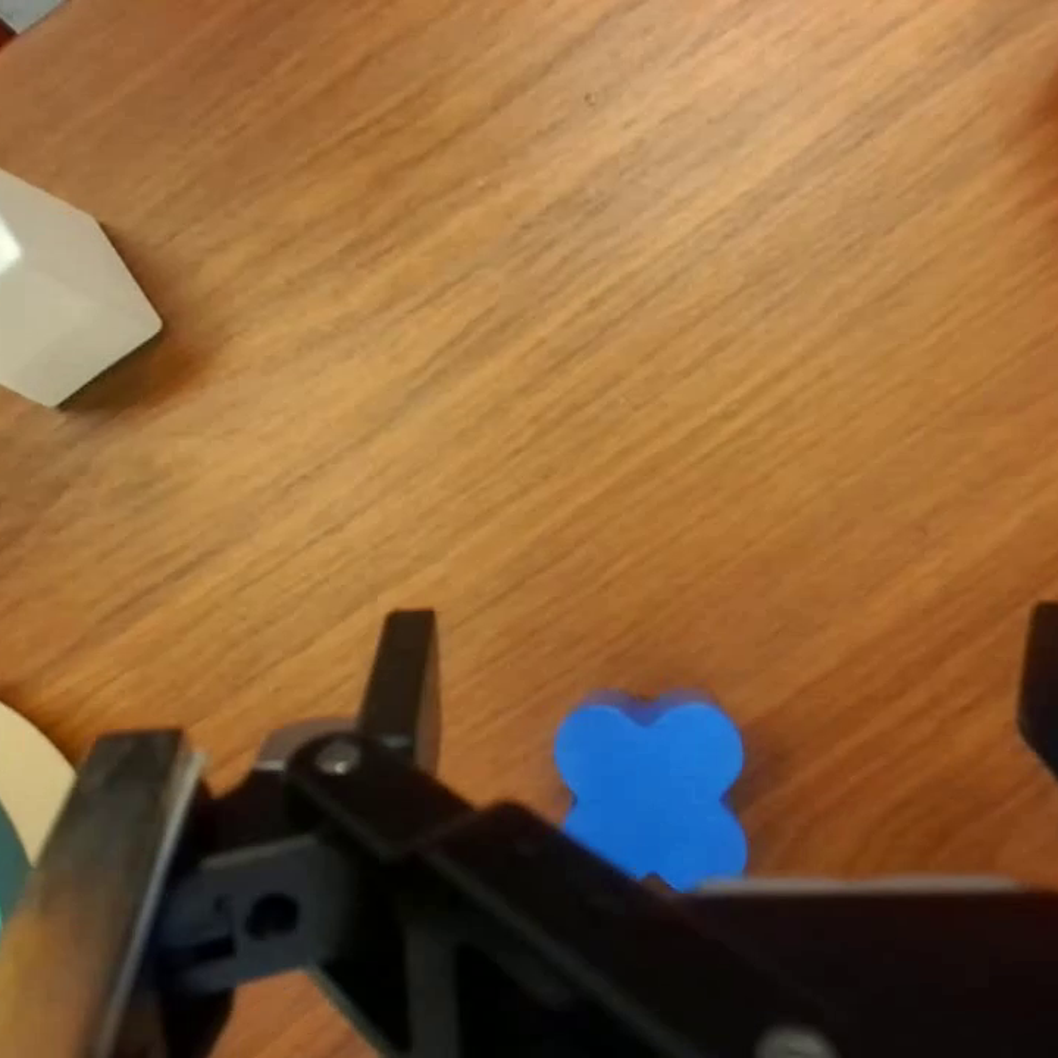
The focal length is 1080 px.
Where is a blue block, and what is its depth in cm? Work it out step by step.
Location: (650, 754)
Endpoints: (575, 794), (727, 789)
Size in pixels = sqrt((727 - 575)**2 + (794 - 789)**2) = 152 px
Physical size ~ 3.0 cm
Depth = focal length * physical size / size in pixels = 1080 * 3.0 / 152 = 21.3 cm
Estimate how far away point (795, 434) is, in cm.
24.3
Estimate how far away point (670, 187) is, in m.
0.249
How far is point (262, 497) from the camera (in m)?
0.257
